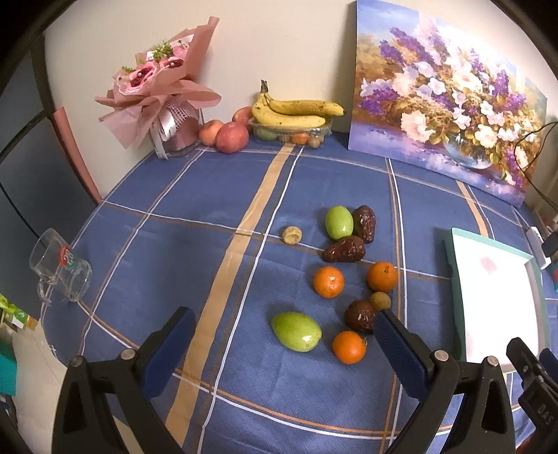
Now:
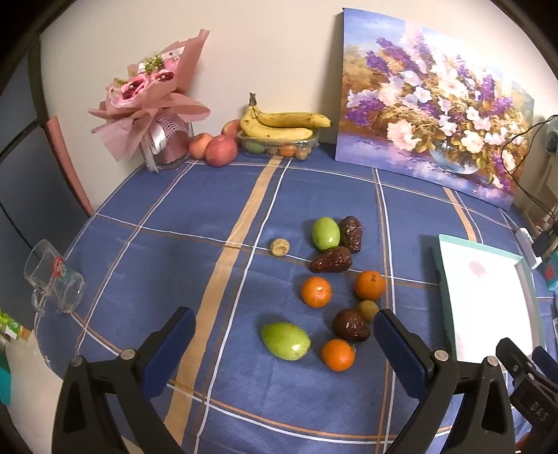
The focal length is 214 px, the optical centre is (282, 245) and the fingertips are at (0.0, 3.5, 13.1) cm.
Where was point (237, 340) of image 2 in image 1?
[246, 329]
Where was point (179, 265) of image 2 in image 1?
[188, 252]
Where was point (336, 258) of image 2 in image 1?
[349, 248]
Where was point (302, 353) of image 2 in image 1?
[312, 345]
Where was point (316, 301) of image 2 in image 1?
[328, 291]
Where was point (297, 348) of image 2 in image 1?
[308, 339]
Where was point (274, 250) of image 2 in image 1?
[286, 238]
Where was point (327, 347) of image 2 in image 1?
[338, 339]
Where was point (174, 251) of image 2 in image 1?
[183, 238]
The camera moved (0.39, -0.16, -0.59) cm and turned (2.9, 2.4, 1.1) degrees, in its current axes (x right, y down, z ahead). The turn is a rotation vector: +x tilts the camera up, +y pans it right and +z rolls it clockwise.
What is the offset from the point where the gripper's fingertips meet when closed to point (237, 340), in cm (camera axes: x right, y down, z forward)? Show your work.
In image 1: (246, 329)
Lens distortion: small
Without the rotation = (246, 329) rotated by (-2.9, -2.4, -1.1) degrees = (238, 343)
Parallax in y = 343 - 340 = 3 px, too small to triangulate
Depth: about 22.6 cm
Right of the camera: about -5.2 cm
Down from the camera: about 10.9 cm
From the fingertips = (right, down, depth) - fingertips = (-5.2, 10.9, 22.6) - (0.0, 3.5, 13.1) = (-5.2, 7.4, 9.5) cm
Would the fingertips close on that exact spot? no
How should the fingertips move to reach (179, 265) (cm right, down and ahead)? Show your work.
In image 1: (188, 252)
Lens distortion: small
Without the rotation = (188, 252) rotated by (-2.9, -2.4, -1.1) degrees = (177, 265)
Parallax in x = 177 - 179 = -2 px, too small to triangulate
Depth: about 29.1 cm
Right of the camera: about -15.2 cm
Down from the camera: about 2.9 cm
From the fingertips = (right, down, depth) - fingertips = (-15.2, 2.9, 29.1) - (0.0, 3.5, 13.1) = (-15.2, -0.6, 16.0) cm
Would the fingertips close on that exact spot? no
